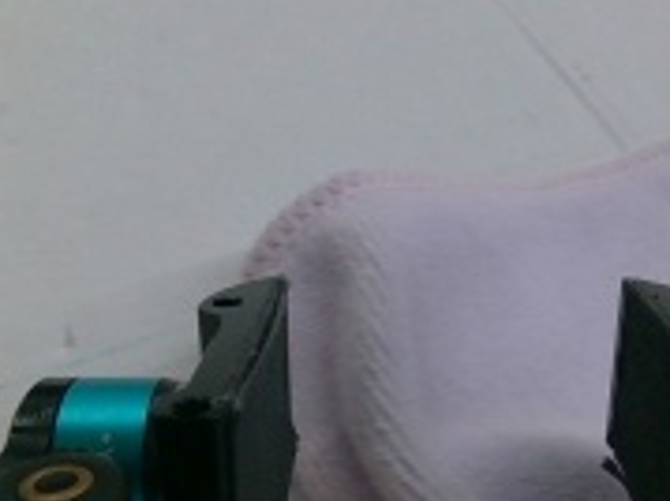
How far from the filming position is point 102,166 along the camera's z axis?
5.95 inches

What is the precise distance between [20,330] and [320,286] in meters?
0.047

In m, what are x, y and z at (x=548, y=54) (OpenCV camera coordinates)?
(0.051, -0.047, 0.196)

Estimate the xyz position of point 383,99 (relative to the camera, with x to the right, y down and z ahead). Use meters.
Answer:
(0.011, -0.032, 0.176)

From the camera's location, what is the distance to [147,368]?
12.7 centimetres

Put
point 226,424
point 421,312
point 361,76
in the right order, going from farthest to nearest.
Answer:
point 361,76, point 421,312, point 226,424

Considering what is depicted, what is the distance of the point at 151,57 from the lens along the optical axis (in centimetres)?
17.1

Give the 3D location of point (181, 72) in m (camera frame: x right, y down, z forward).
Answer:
(-0.031, -0.036, 0.170)

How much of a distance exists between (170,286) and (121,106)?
0.043 m

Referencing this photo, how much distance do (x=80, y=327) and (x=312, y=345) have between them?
0.039 metres

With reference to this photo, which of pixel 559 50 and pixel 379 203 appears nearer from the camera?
pixel 379 203

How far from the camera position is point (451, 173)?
6.49 inches

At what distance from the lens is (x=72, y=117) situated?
15.7 cm

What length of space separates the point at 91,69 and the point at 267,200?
4.6 cm

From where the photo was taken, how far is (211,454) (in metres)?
0.069

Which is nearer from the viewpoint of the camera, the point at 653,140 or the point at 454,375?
the point at 454,375

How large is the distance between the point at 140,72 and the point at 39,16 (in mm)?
25

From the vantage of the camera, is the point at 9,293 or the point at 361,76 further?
the point at 361,76

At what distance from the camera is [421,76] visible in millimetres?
183

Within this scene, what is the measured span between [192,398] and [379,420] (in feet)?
0.116

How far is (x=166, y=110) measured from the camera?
16.3 centimetres

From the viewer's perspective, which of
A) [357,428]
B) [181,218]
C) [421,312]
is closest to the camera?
[357,428]

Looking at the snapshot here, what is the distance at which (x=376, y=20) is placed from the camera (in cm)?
19.2
